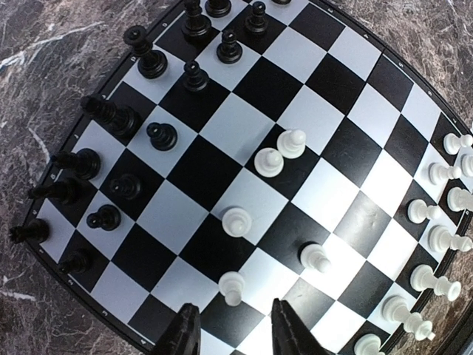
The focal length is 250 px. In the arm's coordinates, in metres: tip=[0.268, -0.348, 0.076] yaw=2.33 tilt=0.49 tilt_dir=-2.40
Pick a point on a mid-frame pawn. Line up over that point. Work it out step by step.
Mid-frame pawn: at (236, 220)
Spot straight below the gripper: (235, 281)
Offset right in the image ≈ 0.002 m
Offset up in the image ≈ 0.034 m
Image right, in the arm's axes = (cos(yaw), sin(yaw)) = (cos(2.33), sin(2.33)) = (-0.688, 0.725)
Image up, in the arm's axes = (-sin(yaw), cos(yaw)) = (-0.725, -0.688)
Move = offset right × image right + offset up × image up = 0.002 × (-0.688, 0.725) + 0.034 × (-0.725, -0.688) = (-0.026, -0.022) m
Goal = tip + move = (0.268, -0.348) + (-0.026, -0.022) = (0.242, -0.370) m
Distance to move = √((-0.026)² + (-0.022)²) = 0.034 m
Already lined up (within 0.02 m)? 0.034 ≥ 0.02, so no
